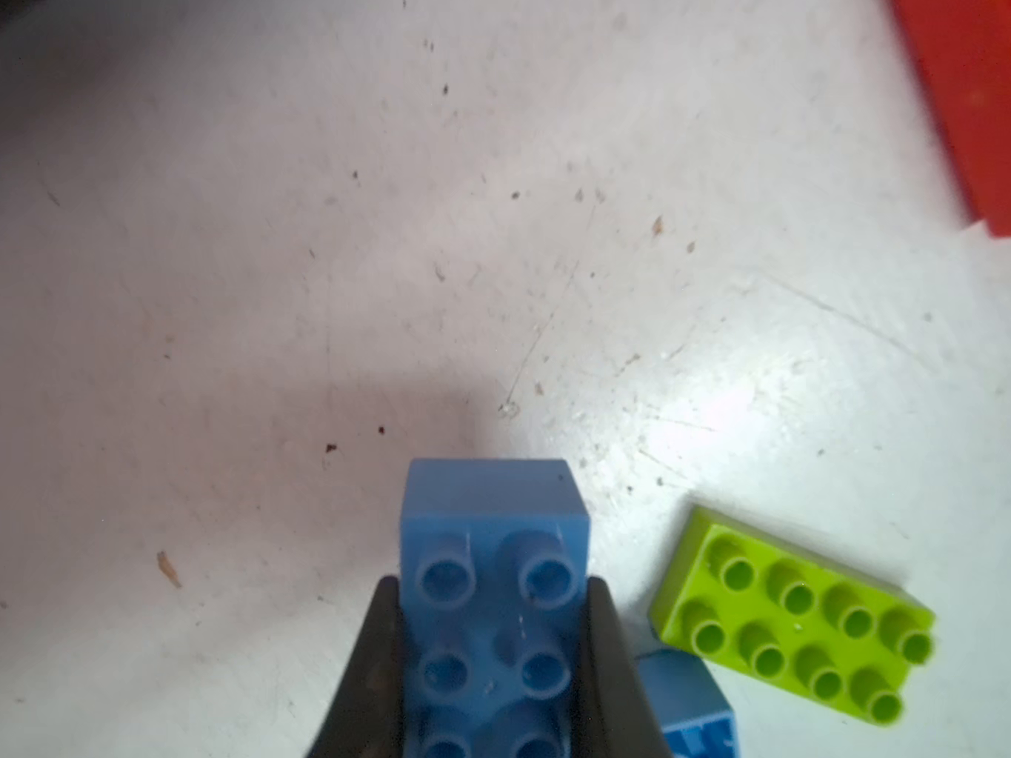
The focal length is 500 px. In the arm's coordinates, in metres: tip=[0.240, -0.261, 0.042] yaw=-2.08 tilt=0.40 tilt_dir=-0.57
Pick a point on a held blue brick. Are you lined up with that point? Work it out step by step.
Held blue brick: pixel (495, 501)
Spot straight below the gripper: (469, 532)
Gap right in the image ≈ 0.004 m
Gap up in the image ≈ 0.024 m
Image right, in the arm's axes = (cos(yaw), sin(yaw)) = (cos(-2.08), sin(-2.08)) = (-0.487, -0.873)
Image up, in the arm's axes = (-sin(yaw), cos(yaw)) = (0.873, -0.487)
Move = gap right × image right + gap up × image up = 0.004 × (-0.487, -0.873) + 0.024 × (0.873, -0.487) = (0.019, -0.015) m
Goal = tip + move = (0.240, -0.261) + (0.019, -0.015) = (0.259, -0.276) m
Length of the move = √(0.019² + (-0.015)²) = 0.024 m
Lined up (within 0.02 m)? 0.024 ≥ 0.02, so no
